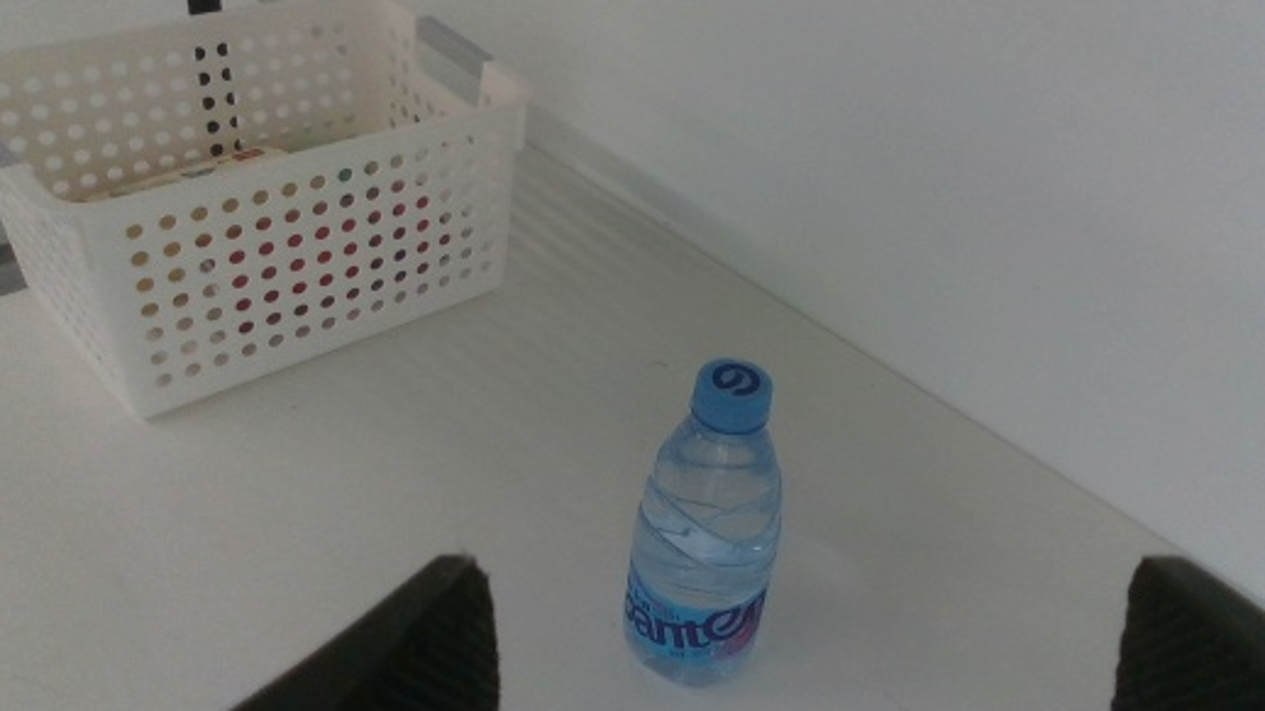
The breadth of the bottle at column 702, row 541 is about 62 millimetres.
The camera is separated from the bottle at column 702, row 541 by 451 millimetres.
